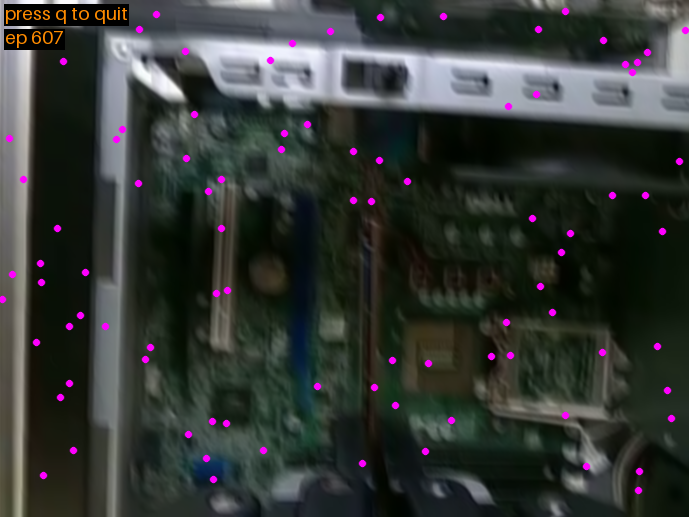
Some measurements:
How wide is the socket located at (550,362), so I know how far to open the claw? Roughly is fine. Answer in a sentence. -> To grasp the socket located at (550,362), the gripper must open about 0.06 m.
